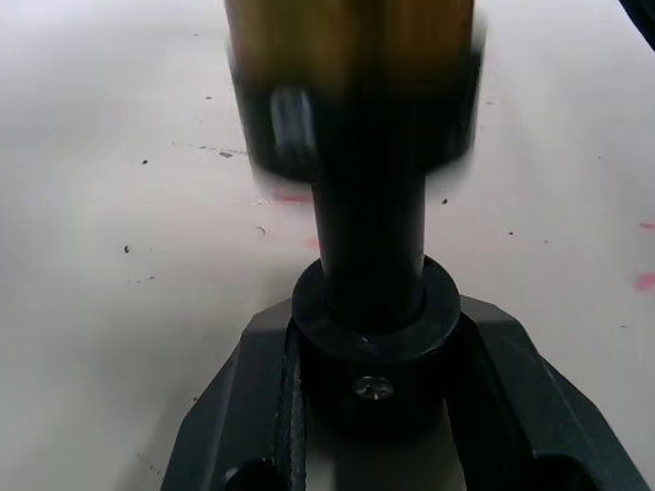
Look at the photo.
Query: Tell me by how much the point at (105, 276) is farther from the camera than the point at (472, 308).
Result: With the point at (472, 308) set to zero depth, the point at (105, 276) sits at 32 millimetres.
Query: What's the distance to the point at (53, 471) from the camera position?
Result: The point at (53, 471) appears at a camera distance of 84 millimetres.
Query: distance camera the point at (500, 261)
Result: The point at (500, 261) is at a depth of 119 millimetres.
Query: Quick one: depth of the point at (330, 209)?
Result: The distance from the camera to the point at (330, 209) is 65 millimetres.
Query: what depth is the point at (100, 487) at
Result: The scene depth at the point at (100, 487) is 82 millimetres.
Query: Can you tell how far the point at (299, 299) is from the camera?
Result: The point at (299, 299) sits 81 millimetres from the camera.
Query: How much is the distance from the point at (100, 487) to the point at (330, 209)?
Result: The real-world distance between the point at (100, 487) and the point at (330, 209) is approximately 64 millimetres.
